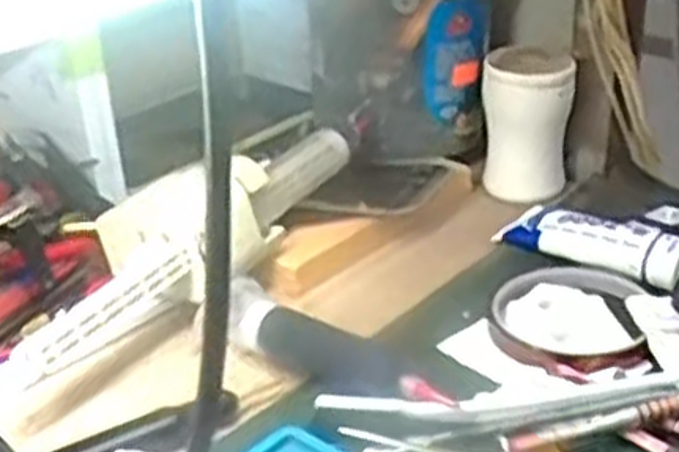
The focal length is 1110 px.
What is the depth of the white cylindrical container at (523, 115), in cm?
67.2
